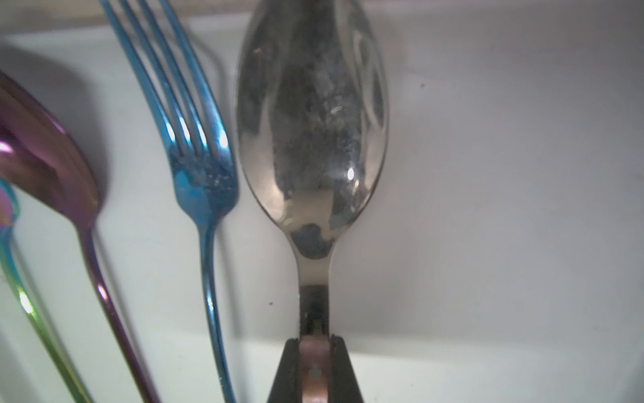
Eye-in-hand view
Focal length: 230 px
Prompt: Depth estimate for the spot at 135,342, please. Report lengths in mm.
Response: It's roughly 109 mm from the lens.

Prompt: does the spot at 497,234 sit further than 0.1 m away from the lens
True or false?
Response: False

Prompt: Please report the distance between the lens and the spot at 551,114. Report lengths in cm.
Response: The spot at 551,114 sits about 6.4 cm away.

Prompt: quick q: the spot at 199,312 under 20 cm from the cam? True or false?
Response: True

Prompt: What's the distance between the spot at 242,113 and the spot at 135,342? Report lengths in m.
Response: Somewhere around 0.118 m.

